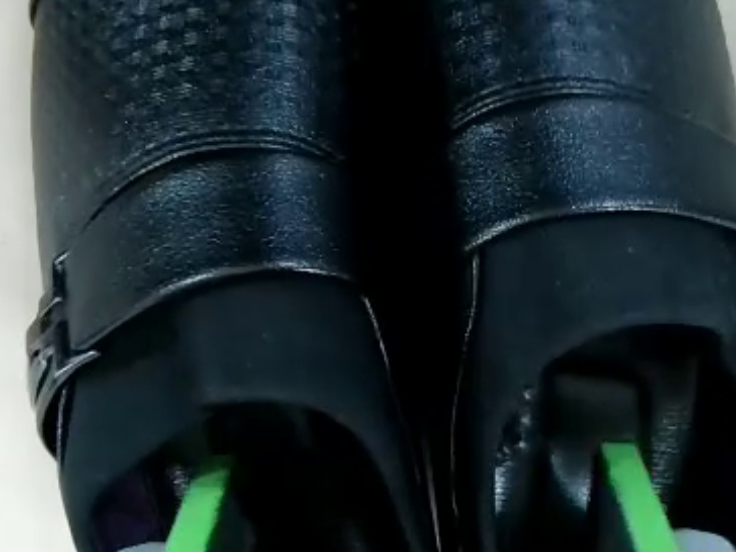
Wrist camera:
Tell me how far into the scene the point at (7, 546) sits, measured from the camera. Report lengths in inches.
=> roughly 8.4 inches
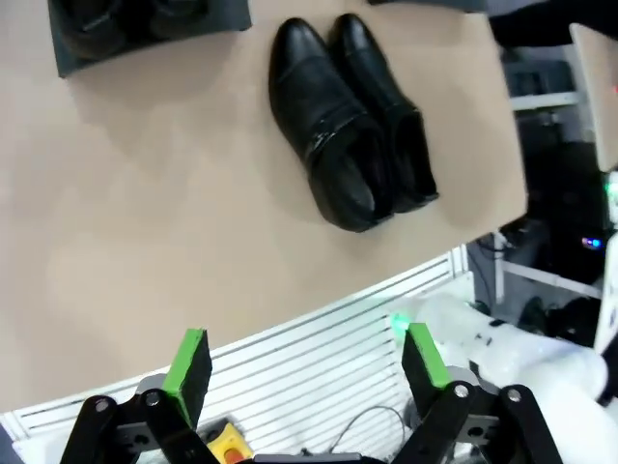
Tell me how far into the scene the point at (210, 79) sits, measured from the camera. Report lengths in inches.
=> roughly 14.8 inches
